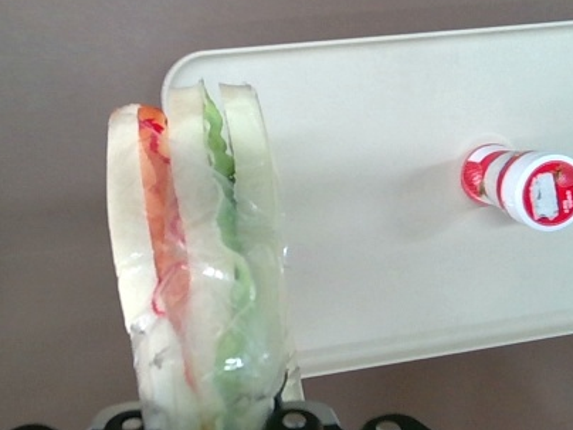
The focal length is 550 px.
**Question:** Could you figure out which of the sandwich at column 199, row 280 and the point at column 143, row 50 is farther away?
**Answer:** The more distant is the point at column 143, row 50.

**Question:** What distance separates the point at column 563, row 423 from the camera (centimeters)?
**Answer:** It's roughly 53.1 cm from the lens.

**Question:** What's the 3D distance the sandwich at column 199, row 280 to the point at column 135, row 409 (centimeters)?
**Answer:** 3.1 cm or so.

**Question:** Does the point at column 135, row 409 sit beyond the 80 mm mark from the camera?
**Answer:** yes

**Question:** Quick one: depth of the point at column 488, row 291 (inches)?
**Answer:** That's 19.0 in.

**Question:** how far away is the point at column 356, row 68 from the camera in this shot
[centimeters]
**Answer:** 41.7 cm from the camera.

